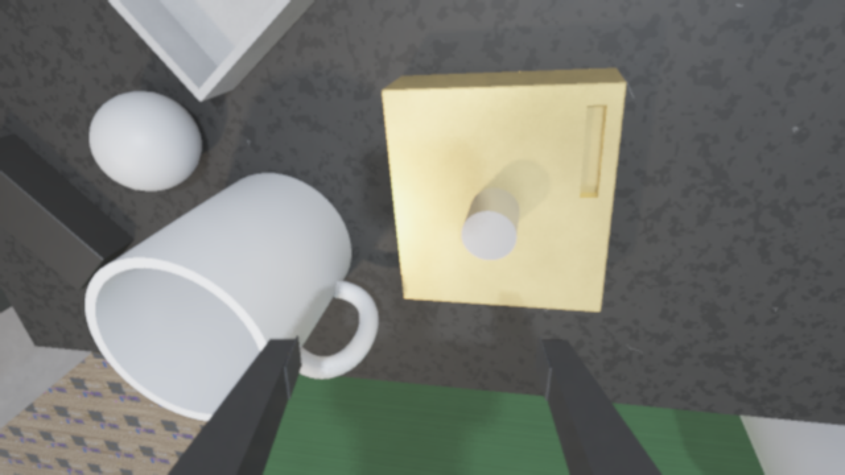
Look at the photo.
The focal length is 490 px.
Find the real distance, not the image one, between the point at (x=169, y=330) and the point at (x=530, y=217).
201 mm

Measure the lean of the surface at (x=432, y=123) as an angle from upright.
90 deg

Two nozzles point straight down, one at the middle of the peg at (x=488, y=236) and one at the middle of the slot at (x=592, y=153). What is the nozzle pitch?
50 mm

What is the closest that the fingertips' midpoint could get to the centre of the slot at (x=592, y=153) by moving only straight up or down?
61 mm

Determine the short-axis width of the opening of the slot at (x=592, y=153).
8 mm

